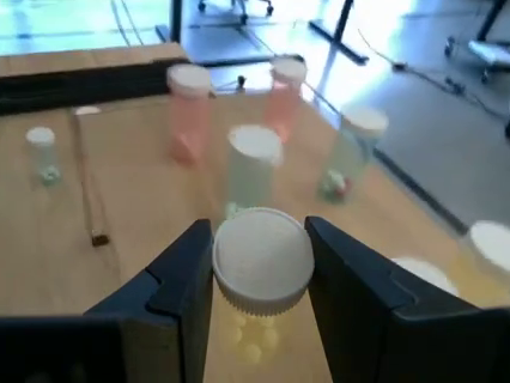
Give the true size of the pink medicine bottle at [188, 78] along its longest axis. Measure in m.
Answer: That's around 0.066 meters.
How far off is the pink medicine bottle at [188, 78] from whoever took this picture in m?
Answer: Approximately 0.234 meters.
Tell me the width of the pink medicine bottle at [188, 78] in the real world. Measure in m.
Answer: Approximately 0.025 meters.
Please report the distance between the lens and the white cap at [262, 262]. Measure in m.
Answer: The depth is 0.091 meters.
